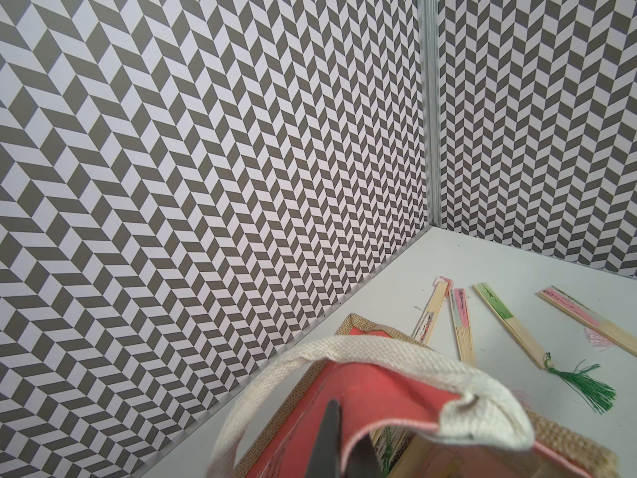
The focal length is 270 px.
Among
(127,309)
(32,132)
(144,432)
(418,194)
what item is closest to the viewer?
(32,132)

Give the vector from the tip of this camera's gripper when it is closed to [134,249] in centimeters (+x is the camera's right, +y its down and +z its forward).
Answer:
(-27.6, -3.9, 31.3)

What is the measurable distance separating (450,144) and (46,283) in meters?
0.88

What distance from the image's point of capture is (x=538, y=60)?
1.779 ft

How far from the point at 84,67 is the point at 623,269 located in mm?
1007

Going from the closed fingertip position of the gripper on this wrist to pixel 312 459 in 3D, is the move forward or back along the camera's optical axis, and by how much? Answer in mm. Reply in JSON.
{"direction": "back", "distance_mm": 33}

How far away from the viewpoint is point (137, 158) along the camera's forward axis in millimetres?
384

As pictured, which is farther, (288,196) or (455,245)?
(455,245)

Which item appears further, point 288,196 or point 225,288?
point 288,196

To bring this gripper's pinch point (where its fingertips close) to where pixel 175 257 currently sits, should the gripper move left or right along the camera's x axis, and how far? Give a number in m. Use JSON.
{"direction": "left", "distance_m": 0.236}

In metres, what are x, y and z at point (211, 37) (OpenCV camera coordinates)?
(-0.152, -0.269, 0.406)

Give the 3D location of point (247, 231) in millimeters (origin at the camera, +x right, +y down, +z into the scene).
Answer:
(-131, -11, 510)

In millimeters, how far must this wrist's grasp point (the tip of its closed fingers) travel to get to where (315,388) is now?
64

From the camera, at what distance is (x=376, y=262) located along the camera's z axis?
2.555 feet

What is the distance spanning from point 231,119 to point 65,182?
0.23 metres

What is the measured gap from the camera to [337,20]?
0.52 m

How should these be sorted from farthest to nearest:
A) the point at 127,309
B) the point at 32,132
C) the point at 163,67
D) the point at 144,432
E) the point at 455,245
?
1. the point at 455,245
2. the point at 144,432
3. the point at 127,309
4. the point at 163,67
5. the point at 32,132

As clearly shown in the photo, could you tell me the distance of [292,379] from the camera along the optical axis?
1.722ft

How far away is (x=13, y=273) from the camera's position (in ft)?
1.10

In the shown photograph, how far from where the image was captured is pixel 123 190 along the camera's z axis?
38.1 centimetres

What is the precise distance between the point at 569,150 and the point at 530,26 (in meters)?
0.24

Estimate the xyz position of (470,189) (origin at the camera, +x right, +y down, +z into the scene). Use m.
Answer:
(0.442, -0.133, 0.767)

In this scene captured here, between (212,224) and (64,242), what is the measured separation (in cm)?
18.5

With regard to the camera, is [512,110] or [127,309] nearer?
[127,309]

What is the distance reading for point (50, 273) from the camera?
1.162ft

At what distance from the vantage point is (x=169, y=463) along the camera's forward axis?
0.47 meters

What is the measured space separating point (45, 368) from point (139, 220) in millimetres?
225
